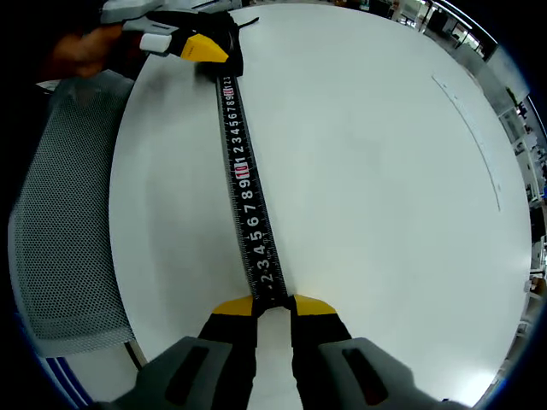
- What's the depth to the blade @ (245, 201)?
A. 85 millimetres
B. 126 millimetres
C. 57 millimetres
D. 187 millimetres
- B. 126 millimetres
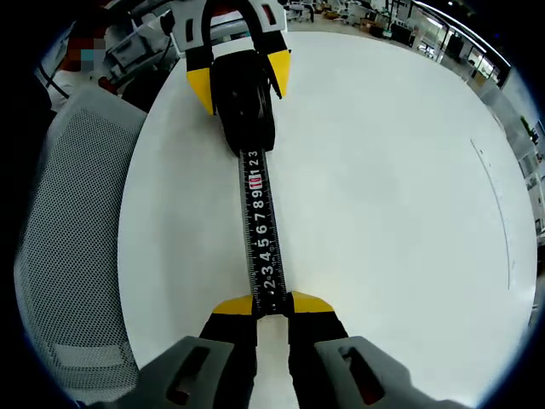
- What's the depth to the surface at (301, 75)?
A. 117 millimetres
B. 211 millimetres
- B. 211 millimetres
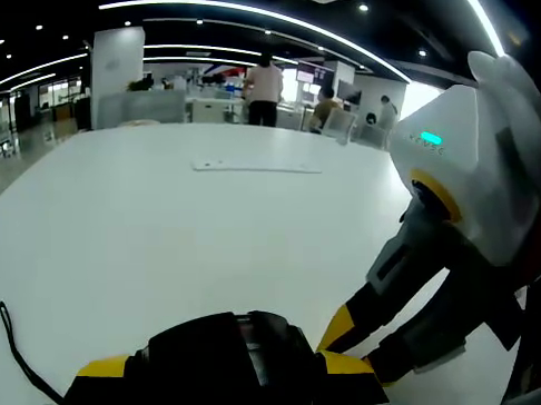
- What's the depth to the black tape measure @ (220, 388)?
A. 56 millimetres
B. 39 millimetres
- A. 56 millimetres
